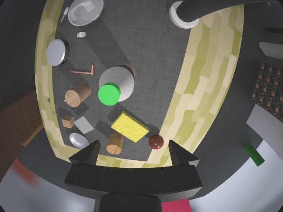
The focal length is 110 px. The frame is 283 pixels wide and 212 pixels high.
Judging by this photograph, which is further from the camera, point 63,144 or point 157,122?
point 63,144

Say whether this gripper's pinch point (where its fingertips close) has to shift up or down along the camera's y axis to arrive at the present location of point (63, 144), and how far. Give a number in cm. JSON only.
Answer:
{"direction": "down", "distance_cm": 14.6}

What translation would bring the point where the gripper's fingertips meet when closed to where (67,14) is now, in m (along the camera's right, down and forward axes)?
(-0.224, -0.348, 0.041)

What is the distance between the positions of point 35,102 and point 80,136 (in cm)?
125.9

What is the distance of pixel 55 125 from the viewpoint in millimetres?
372

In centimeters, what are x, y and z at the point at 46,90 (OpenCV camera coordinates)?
(-37.2, -6.1, 30.0)

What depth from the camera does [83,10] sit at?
0.19 m

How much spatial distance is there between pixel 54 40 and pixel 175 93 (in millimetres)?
414

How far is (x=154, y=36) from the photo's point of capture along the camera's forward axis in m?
0.25

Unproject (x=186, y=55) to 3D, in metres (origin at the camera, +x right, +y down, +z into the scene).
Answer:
(0.135, -0.152, 0.276)

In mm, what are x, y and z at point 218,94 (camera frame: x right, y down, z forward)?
(293, -46, 333)

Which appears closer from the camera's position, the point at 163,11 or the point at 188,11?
the point at 188,11

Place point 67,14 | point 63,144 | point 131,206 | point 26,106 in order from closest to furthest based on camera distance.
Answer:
1. point 131,206
2. point 67,14
3. point 63,144
4. point 26,106

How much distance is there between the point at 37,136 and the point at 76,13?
2.17m

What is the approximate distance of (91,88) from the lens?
309mm

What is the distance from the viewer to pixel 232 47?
0.828ft

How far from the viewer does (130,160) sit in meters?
0.47

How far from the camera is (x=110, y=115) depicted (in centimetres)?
35.5

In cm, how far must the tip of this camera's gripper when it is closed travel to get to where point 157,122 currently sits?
23.3

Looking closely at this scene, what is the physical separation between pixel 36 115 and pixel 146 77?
1.60 meters

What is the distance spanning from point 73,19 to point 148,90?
321mm

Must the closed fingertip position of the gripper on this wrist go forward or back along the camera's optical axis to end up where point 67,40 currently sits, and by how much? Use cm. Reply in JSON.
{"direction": "forward", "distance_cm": 8.3}

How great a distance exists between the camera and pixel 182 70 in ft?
0.97

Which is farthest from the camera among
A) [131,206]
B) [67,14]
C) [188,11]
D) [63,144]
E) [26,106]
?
[26,106]

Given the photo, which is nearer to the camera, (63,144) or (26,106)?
(63,144)

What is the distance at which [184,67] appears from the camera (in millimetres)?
292

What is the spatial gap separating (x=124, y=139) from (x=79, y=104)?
23.0 centimetres
